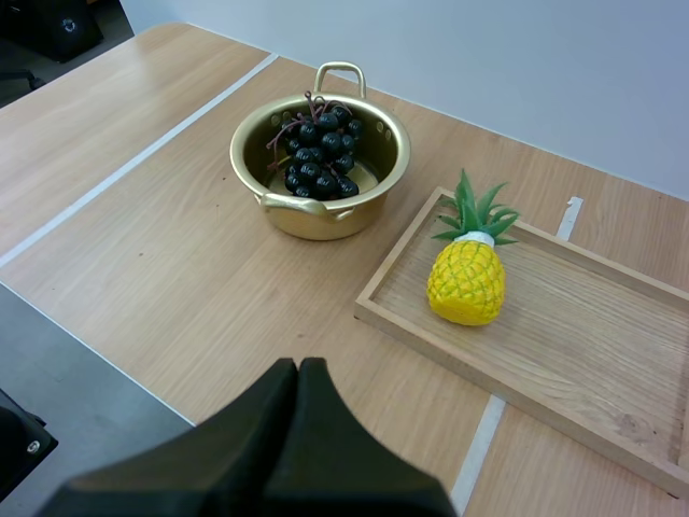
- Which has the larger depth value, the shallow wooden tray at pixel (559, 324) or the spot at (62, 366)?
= spot at (62, 366)
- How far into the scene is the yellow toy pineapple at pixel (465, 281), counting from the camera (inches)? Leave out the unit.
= 12.0
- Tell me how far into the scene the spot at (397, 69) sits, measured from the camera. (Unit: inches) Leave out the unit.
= 20.4
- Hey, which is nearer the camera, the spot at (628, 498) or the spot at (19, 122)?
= spot at (628, 498)
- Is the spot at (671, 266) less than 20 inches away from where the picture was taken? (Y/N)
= Y
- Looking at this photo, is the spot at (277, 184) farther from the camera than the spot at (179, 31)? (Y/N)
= N
